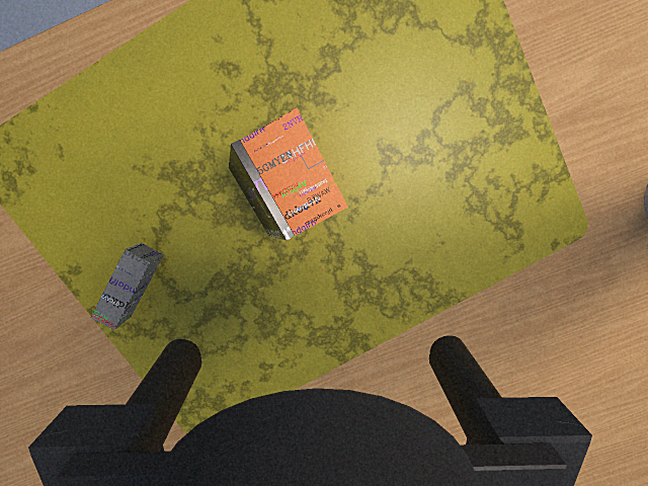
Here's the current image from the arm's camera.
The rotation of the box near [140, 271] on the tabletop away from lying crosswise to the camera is 58°.
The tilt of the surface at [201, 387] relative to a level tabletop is 0°.
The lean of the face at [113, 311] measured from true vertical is 90°.
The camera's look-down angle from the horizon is 78°.
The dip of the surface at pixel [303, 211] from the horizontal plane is 0°.
